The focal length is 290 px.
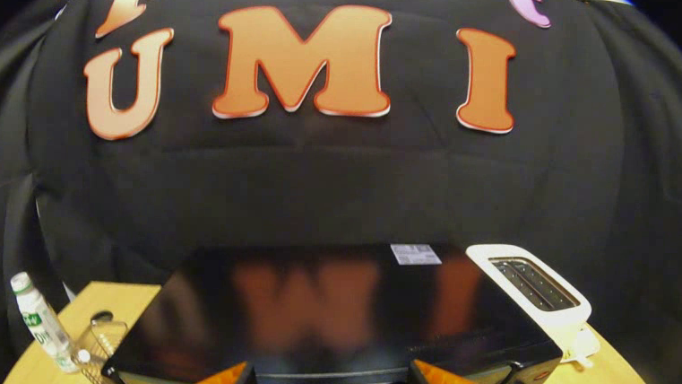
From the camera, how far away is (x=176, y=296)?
0.19 meters

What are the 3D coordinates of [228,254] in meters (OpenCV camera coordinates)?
(-0.112, 0.068, 0.271)

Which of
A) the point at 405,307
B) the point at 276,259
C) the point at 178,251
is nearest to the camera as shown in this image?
the point at 405,307

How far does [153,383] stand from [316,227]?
49.9cm

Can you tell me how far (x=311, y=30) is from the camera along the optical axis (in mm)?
509

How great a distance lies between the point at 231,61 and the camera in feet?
1.67

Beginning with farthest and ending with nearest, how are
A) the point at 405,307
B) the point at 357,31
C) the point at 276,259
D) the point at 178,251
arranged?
1. the point at 178,251
2. the point at 357,31
3. the point at 276,259
4. the point at 405,307

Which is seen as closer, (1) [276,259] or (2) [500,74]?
(1) [276,259]

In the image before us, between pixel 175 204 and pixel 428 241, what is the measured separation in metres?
0.57

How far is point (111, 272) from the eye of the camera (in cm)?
63.3

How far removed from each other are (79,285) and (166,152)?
2.076ft

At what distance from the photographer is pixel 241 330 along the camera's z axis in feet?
0.52

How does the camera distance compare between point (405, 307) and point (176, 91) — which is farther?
point (176, 91)

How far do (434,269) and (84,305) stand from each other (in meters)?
0.65

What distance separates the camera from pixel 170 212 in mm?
583

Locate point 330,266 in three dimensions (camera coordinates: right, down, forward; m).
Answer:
(-0.009, 0.074, 0.251)

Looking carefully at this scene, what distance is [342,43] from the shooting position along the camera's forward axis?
1.703 ft

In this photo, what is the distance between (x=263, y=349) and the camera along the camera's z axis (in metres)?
0.14

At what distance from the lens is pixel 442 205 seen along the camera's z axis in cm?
60.9

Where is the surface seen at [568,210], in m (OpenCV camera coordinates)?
(0.625, 0.015, 0.631)

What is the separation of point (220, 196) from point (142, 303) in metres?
0.30

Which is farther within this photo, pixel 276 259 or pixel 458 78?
pixel 458 78

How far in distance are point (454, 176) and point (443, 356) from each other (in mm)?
518
